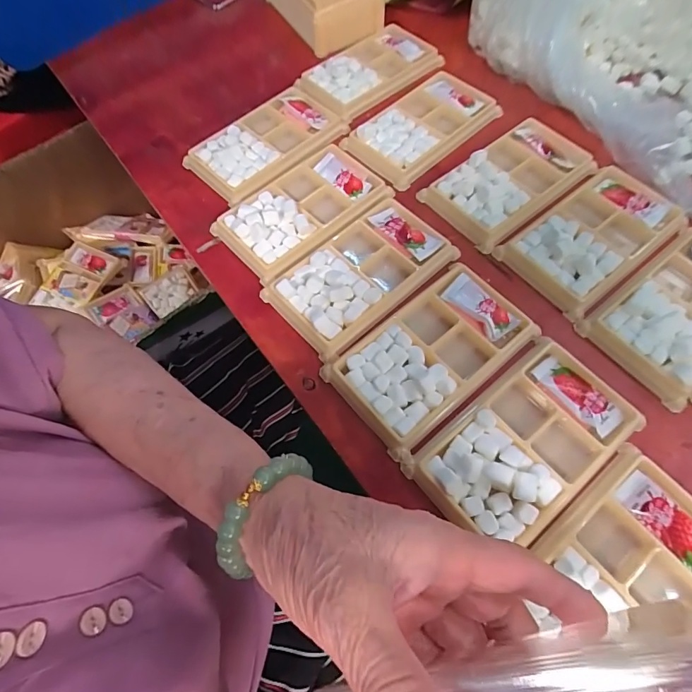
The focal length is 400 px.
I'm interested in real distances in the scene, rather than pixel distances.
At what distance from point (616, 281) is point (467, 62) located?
31.4cm

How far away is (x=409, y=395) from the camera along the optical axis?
26.2 cm

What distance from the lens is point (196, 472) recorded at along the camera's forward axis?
19.1cm

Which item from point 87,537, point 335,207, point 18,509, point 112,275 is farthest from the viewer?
point 112,275

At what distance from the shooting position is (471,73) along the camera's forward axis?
443 millimetres

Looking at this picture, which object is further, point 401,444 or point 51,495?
point 401,444

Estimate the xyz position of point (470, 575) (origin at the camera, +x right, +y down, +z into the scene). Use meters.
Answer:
(0.049, 0.090, 0.158)

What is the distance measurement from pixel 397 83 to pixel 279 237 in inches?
9.01

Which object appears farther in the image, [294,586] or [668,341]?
[668,341]

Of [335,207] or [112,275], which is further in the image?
[112,275]

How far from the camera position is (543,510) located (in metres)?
0.23

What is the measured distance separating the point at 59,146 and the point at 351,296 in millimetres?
536

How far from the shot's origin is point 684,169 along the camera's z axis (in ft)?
1.10

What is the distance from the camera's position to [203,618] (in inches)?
8.98

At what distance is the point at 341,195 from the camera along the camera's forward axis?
0.34 metres

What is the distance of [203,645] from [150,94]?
1.554 ft

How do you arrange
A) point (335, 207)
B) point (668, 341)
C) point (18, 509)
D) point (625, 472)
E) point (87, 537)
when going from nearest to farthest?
point (18, 509)
point (87, 537)
point (625, 472)
point (668, 341)
point (335, 207)

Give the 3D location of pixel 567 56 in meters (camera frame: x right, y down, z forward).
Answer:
(0.189, -0.248, 0.346)

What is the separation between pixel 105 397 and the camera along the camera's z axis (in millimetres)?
224

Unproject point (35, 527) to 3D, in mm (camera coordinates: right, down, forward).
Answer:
(-137, 80, 178)

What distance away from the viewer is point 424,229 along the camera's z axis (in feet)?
1.04

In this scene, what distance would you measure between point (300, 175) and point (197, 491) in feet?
0.90

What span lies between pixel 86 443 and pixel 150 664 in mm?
120
